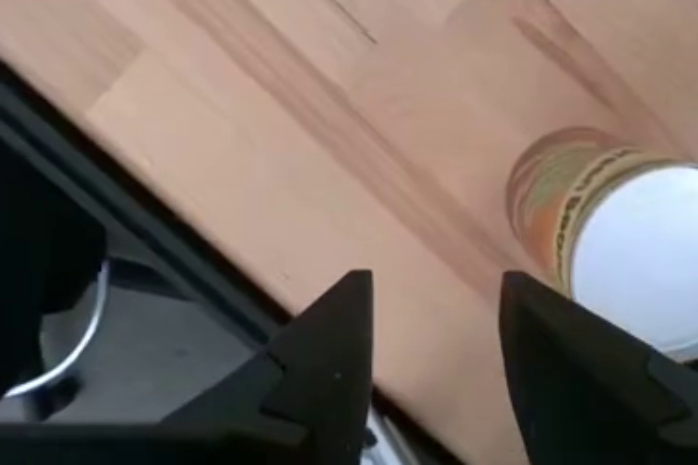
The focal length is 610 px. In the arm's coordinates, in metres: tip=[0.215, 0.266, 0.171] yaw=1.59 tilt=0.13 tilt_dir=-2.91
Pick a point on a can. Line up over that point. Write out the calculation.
Can: pixel (642, 229)
Going straight down, the gripper lands at: (426, 138)
Gap right in the image ≈ 0.065 m
Gap up in the image ≈ -0.012 m
Image right, in the arm's axes = (cos(yaw), sin(yaw)) = (cos(1.59), sin(1.59)) = (-0.019, 1.000)
Image up, in the arm's axes = (-sin(yaw), cos(yaw)) = (-1.000, -0.019)
Move = gap right × image right + gap up × image up = 0.065 × (-0.019, 1.000) + (-0.012) × (-1.000, -0.019) = (0.011, 0.065) m
New position = tip + move = (0.215, 0.266) + (0.011, 0.065) = (0.226, 0.331) m
Distance to move = √(0.011² + 0.065²) = 0.066 m
Lined up before moving (within 0.02 m)? 0.066 ≥ 0.02, so no
